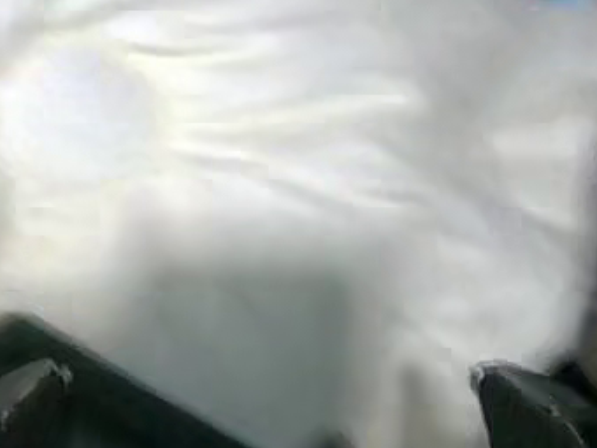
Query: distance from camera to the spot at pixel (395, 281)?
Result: Around 171 mm.
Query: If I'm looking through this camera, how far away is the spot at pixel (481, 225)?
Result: Around 182 mm.
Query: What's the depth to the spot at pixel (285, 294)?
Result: Around 163 mm.
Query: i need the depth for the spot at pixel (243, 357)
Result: Around 154 mm.
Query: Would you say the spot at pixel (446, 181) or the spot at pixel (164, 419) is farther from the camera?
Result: The spot at pixel (446, 181).
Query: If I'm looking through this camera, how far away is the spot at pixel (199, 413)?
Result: Around 146 mm.
